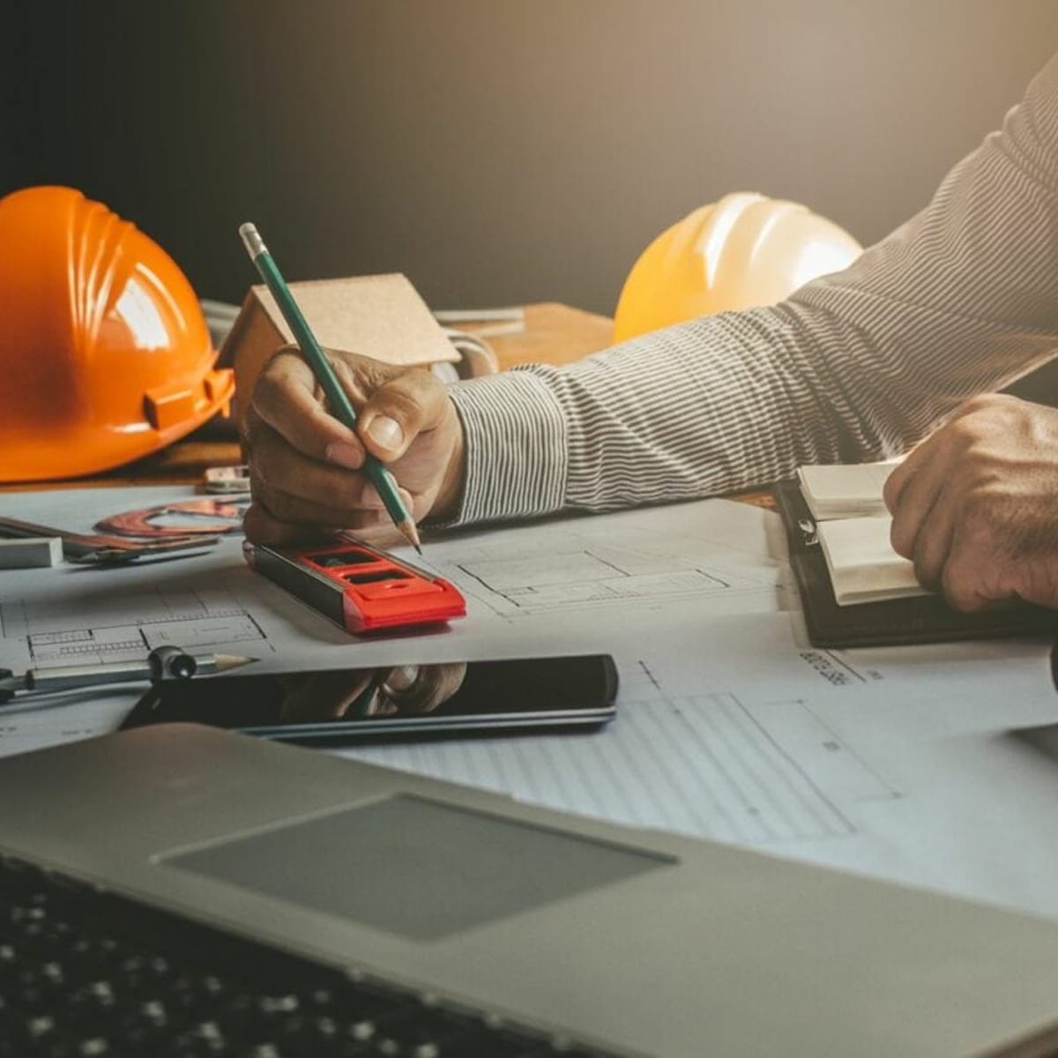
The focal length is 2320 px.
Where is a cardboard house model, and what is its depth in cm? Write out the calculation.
Pixel: (339, 326)
Edge pixels: (228, 334), (493, 368)
Apparent size = sqrt((493 - 228)^2 + (368 - 334)^2) = 267 px
Actual size: about 13.5 cm
Distance = focal length * actual size / apparent size = 2320 * 13.5 / 267 = 117.3 cm
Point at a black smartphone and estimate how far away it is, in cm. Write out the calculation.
Pixel: (392, 700)
Edge pixels: (126, 718), (613, 692)
Apparent size = sqrt((613 - 126)^2 + (718 - 692)^2) = 488 px
Actual size: about 14.8 cm
Distance = focal length * actual size / apparent size = 2320 * 14.8 / 488 = 70.4 cm
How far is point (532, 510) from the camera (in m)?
1.01
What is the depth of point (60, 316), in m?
1.14
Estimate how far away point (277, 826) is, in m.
0.60
